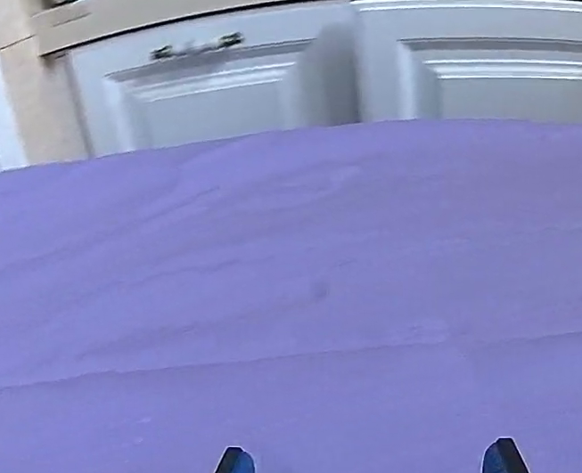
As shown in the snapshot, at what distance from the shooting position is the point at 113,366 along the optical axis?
24.8 centimetres

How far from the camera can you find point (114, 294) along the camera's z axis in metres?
0.303

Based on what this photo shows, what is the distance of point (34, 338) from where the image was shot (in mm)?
279

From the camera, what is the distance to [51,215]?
417 mm

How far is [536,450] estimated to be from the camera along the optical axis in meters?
0.169

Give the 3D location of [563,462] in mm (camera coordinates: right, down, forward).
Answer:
(95, 77, 162)

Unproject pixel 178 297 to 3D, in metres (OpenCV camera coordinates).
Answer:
(-0.061, 0.032, 0.289)

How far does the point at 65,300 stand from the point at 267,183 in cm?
16.8

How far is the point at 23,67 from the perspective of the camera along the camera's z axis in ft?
2.119

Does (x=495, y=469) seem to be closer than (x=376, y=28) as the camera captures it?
Yes

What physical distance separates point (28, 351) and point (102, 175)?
0.228 m

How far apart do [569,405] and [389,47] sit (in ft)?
1.701

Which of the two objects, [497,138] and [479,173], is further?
[497,138]

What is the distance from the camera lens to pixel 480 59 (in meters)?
0.608

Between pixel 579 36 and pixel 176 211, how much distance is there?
20.38 inches

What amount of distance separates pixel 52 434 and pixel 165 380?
0.190 feet

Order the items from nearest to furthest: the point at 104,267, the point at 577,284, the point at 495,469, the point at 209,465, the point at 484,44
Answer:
1. the point at 495,469
2. the point at 209,465
3. the point at 577,284
4. the point at 104,267
5. the point at 484,44

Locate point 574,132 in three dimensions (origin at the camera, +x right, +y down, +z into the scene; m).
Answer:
(0.244, -0.100, 0.430)

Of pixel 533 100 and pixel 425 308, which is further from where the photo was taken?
pixel 533 100

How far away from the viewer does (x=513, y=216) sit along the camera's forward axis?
1.041 feet

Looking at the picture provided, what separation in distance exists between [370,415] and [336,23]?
556mm

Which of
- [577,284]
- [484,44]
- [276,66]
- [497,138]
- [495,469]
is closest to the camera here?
[495,469]

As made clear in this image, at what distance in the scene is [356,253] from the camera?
0.302 metres
